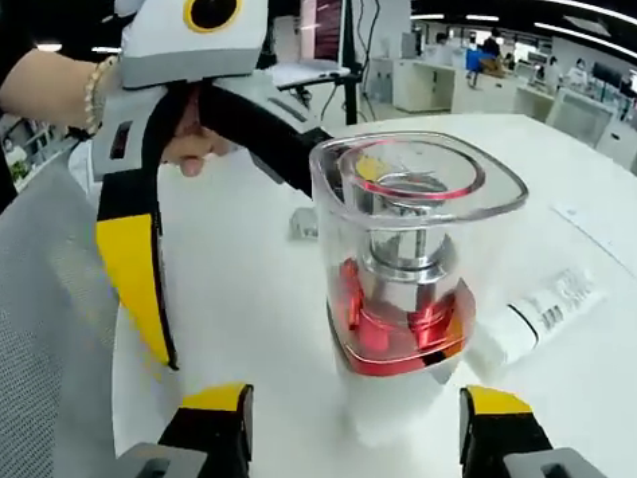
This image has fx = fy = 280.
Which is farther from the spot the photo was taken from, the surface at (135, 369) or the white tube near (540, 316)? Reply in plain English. It's the surface at (135, 369).
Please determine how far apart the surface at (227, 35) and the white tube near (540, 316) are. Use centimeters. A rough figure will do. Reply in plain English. I'd say 27cm.
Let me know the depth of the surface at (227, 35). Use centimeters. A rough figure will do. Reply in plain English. Around 11cm.
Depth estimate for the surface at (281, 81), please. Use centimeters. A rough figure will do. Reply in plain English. Roughly 56cm.
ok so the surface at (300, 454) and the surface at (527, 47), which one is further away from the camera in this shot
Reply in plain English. Farther: the surface at (527, 47)
